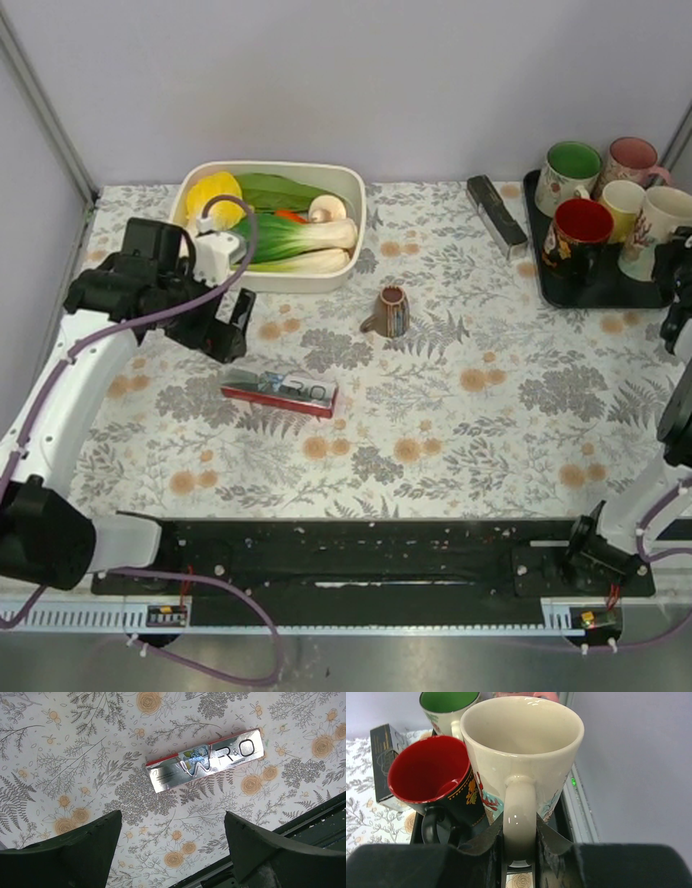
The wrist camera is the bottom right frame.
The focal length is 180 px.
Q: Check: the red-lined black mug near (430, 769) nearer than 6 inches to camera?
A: No.
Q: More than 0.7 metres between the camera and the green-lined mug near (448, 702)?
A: No.
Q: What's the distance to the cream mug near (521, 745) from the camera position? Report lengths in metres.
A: 0.182 metres.
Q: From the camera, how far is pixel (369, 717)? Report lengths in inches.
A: 15.0 inches.
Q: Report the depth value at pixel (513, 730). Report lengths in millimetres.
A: 174 millimetres.
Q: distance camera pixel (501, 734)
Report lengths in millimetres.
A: 171 millimetres.
